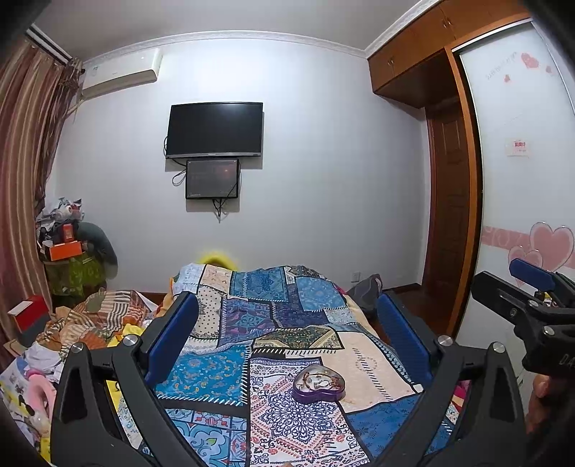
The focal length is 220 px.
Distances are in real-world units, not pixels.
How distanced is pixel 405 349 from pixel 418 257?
249.1 centimetres

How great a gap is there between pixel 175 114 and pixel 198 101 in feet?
0.76

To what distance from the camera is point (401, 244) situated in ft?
6.72

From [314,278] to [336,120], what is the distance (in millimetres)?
1404

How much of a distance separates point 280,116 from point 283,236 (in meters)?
0.99

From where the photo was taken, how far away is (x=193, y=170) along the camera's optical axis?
57.47 inches

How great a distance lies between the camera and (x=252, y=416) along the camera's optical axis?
0.29 m

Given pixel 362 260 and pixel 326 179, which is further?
pixel 362 260

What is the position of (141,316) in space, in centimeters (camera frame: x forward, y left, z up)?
(87.0, 73.5, -42.4)

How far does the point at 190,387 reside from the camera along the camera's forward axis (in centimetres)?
33.5

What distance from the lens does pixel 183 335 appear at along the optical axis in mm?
94

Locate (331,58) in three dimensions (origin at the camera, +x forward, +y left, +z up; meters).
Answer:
(1.626, -0.422, 1.682)

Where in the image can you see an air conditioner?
(120, 74)

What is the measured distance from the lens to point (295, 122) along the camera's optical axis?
1649mm

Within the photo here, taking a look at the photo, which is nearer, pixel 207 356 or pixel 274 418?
pixel 274 418

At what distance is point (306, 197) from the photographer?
1751mm

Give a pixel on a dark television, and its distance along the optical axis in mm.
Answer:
[215,130], 1452 mm

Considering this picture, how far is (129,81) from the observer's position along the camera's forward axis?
1.22 meters

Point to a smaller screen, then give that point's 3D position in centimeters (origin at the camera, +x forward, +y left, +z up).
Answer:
(212, 179), at (150.0, 54.7, 38.0)

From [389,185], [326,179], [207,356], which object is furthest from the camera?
[389,185]
